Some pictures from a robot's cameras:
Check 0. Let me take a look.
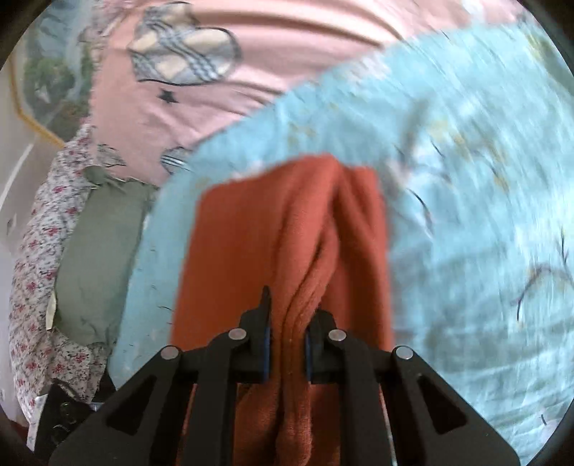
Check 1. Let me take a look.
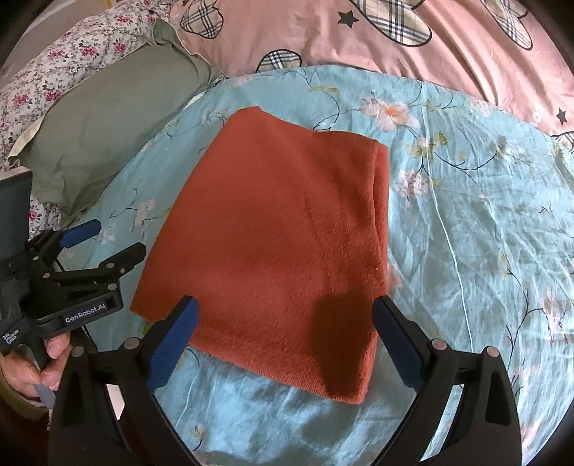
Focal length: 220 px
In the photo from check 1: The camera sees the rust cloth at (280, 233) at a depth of 7.6 in.
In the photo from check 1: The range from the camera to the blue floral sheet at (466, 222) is 7.3 in.
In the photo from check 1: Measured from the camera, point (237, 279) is 7.0 in away.
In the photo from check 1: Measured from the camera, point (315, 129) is 12.1 in away.
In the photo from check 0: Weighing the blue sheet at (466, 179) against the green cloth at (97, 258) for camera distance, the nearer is the blue sheet.
